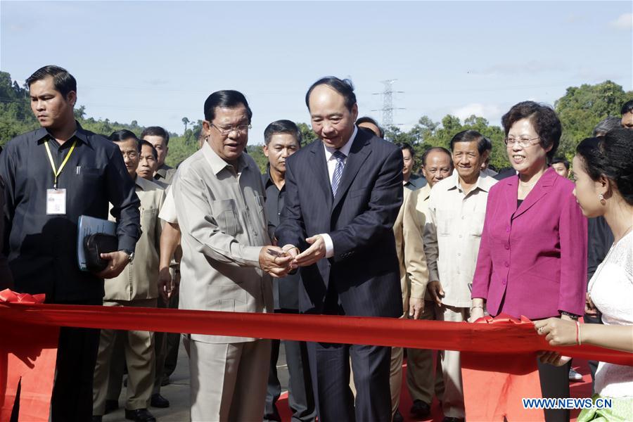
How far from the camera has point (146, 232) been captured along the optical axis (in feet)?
20.0

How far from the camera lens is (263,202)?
432 centimetres

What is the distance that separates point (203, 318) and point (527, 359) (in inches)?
56.8

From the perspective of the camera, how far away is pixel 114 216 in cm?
448

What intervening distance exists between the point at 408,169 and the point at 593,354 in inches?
202

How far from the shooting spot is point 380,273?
3861mm

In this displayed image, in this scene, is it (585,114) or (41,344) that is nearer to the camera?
(41,344)

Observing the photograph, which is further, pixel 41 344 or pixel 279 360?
pixel 279 360

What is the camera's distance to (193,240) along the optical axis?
395cm

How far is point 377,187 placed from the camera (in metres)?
3.91

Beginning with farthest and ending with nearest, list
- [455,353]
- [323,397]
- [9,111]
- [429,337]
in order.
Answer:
[9,111]
[455,353]
[323,397]
[429,337]

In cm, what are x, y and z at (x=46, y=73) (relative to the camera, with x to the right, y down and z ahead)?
(-154, -79, 409)

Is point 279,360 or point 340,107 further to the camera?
point 279,360

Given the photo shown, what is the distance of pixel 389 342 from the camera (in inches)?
124

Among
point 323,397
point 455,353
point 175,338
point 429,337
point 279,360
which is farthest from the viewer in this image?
point 279,360

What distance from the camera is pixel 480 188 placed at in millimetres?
5598

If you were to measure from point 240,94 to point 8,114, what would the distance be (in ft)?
220

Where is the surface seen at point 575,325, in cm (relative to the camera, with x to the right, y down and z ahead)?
(99, 44, 272)

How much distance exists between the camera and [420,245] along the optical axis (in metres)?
5.45

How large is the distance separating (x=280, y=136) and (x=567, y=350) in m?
3.41

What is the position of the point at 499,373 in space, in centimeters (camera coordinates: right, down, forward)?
(77, 69, 303)

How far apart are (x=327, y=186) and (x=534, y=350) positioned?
4.88 ft

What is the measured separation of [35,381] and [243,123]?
1734 mm
